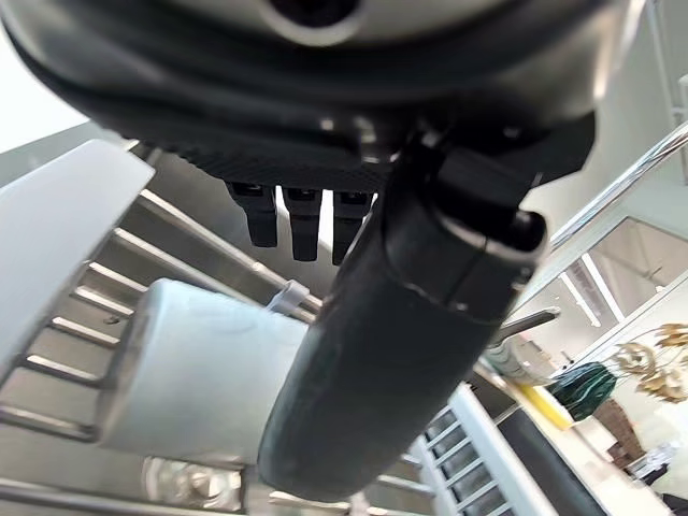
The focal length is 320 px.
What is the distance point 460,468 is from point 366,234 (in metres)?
0.275

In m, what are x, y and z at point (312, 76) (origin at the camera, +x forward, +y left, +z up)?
(0.045, 0.007, 0.027)

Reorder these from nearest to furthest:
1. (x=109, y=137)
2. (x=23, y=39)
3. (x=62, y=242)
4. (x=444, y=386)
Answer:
(x=23, y=39)
(x=444, y=386)
(x=62, y=242)
(x=109, y=137)

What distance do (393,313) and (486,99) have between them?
0.037m

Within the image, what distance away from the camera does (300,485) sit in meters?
0.083

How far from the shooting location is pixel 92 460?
12.7 centimetres

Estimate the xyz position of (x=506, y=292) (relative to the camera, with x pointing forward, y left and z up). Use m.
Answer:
(0.058, -0.026, -0.004)

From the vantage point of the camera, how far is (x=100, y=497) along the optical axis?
121mm

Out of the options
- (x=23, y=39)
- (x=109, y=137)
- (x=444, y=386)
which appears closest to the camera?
(x=23, y=39)

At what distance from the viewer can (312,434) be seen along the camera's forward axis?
0.075 meters

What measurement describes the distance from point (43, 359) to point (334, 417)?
0.466ft

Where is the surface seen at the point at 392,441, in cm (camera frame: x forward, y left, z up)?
(7.3, -0.8, -3.8)

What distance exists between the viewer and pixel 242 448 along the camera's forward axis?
0.455 ft

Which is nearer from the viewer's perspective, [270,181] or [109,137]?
[270,181]

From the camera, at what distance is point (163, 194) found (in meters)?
0.225

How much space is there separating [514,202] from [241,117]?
0.047m

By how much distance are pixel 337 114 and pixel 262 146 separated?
15 millimetres

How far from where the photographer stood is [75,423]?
129 mm

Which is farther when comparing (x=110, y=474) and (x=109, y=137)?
(x=109, y=137)

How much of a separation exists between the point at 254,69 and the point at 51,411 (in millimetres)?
161

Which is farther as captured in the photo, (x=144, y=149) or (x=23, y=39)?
(x=144, y=149)

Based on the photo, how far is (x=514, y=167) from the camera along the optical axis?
54mm

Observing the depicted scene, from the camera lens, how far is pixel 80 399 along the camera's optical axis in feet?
0.447
